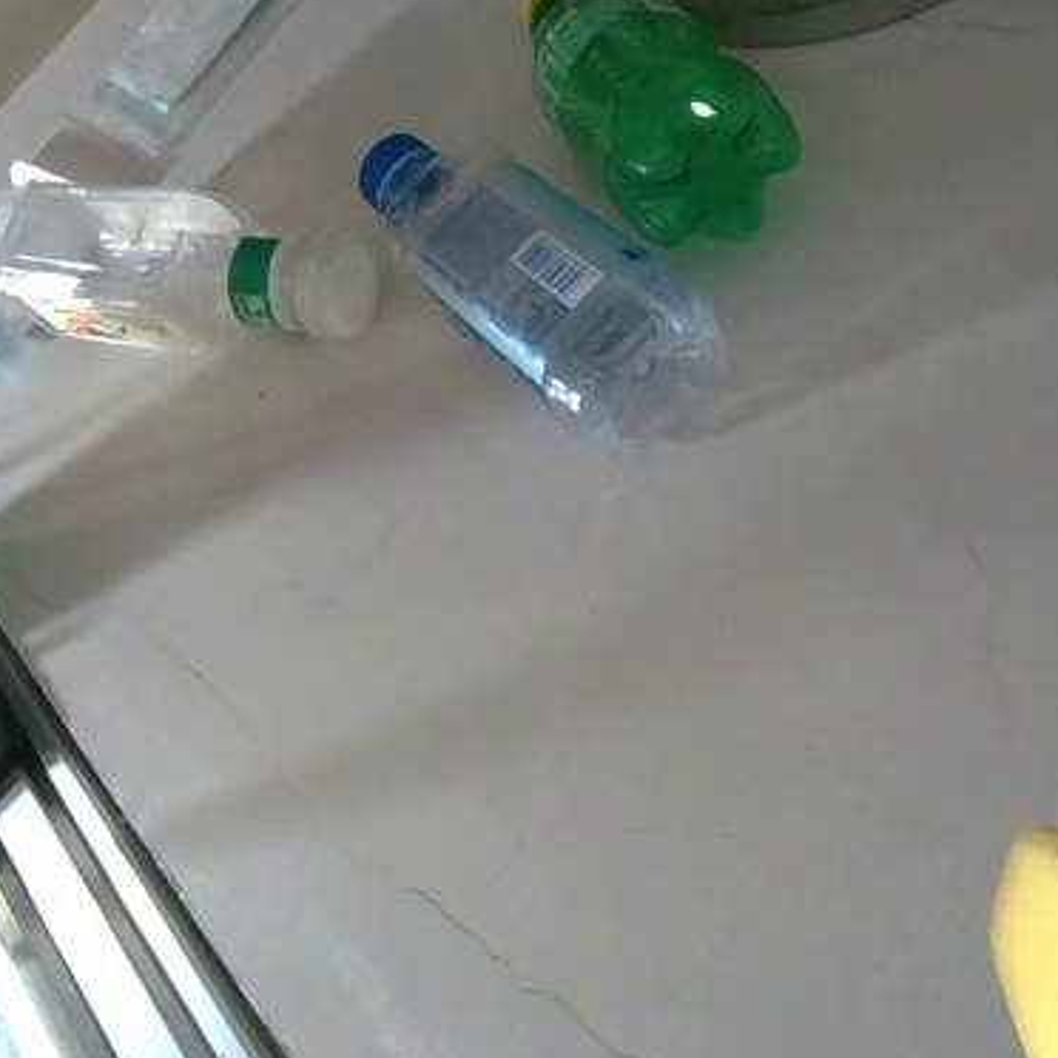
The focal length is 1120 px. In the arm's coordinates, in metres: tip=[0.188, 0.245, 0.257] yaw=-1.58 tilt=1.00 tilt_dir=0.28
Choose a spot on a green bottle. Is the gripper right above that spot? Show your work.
Green bottle: at (669, 95)
Where the gripper would land: (812, 995)
Offset right in the picture ≈ 0.000 m
Offset up in the picture ≈ 0.258 m
Picture right, in the arm's axes = (cos(yaw), sin(yaw)) = (cos(-1.58), sin(-1.58)) = (-0.009, -1.000)
Picture up, in the arm's axes = (-sin(yaw), cos(yaw)) = (1.000, -0.009)
Move = offset right · picture right + offset up · picture up = 0.000 · (-0.009, -1.000) + 0.258 · (1.000, -0.009) = (0.258, -0.002) m
New position = tip + move = (0.188, 0.245) + (0.258, -0.002) = (0.446, 0.243) m
Length of the move = √(0.258² + (-0.002)²) = 0.258 m
Lined up (within 0.02 m)? 0.258 ≥ 0.02, so no
